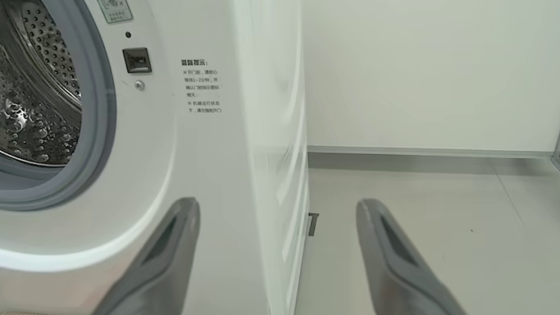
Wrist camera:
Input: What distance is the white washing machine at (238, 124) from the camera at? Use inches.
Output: 12.4 in.
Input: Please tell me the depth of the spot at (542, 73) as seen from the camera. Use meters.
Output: 0.834 m.
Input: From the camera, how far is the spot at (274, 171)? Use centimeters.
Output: 43.0 cm.
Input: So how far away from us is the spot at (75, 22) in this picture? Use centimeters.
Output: 30.9 cm.
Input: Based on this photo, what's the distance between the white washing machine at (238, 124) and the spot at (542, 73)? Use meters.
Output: 0.766 m.
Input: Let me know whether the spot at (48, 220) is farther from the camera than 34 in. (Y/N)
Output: N.
